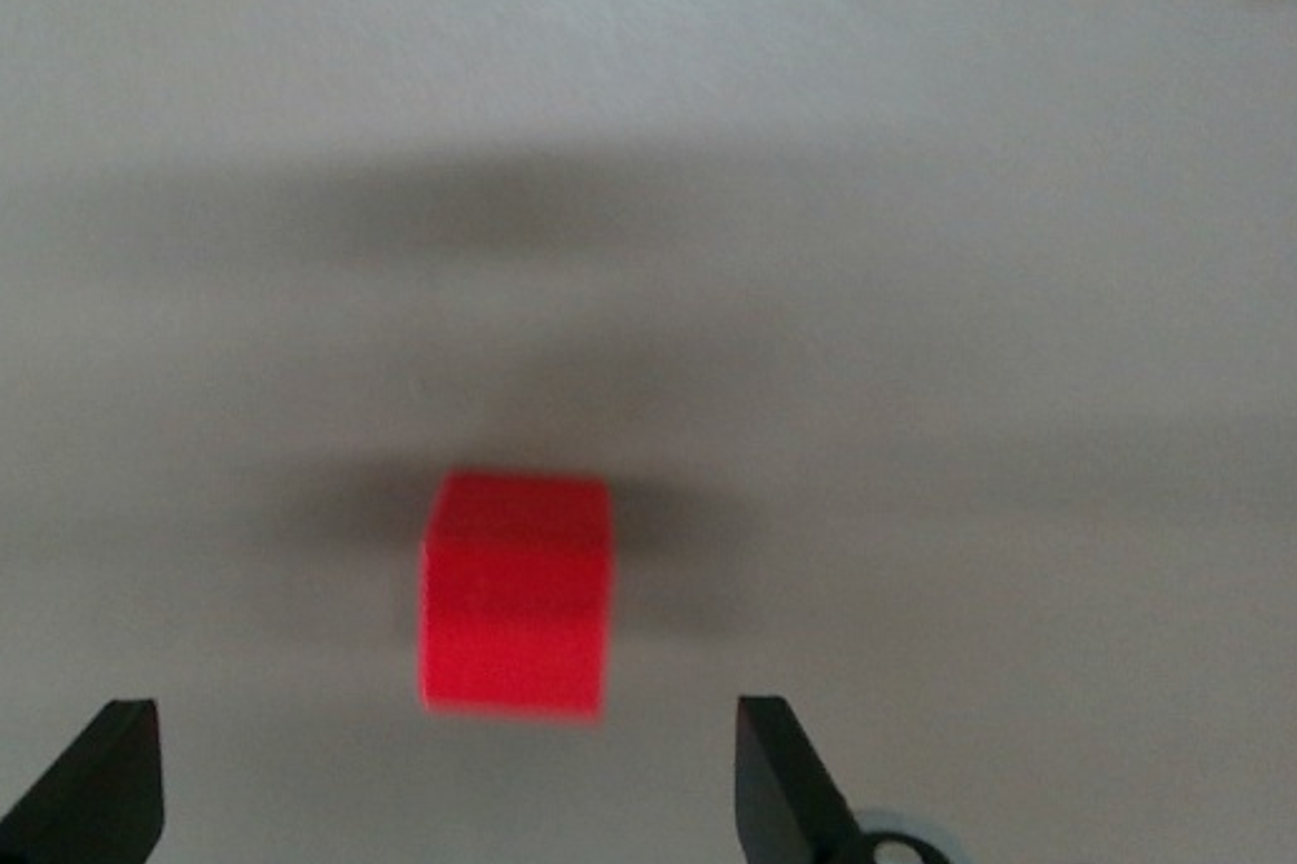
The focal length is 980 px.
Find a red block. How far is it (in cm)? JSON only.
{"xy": [517, 568], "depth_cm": 25.1}
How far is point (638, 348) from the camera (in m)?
0.287
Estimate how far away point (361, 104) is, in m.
0.270
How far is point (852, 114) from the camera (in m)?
0.264
